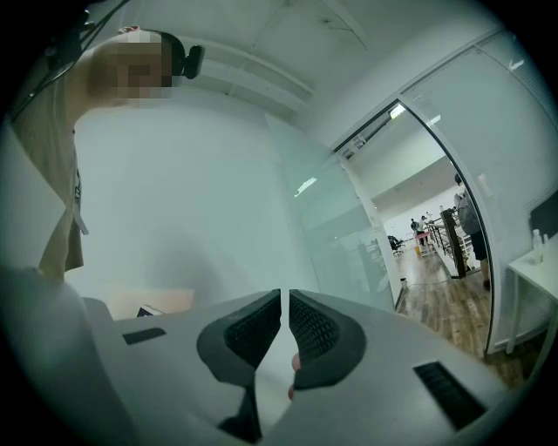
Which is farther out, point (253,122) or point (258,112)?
In terms of distance to the camera, between point (253,122) and point (258,112) the larger belongs to point (258,112).
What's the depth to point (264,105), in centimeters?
The range from the camera to point (264,105) is 152 cm.
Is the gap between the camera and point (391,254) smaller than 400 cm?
yes
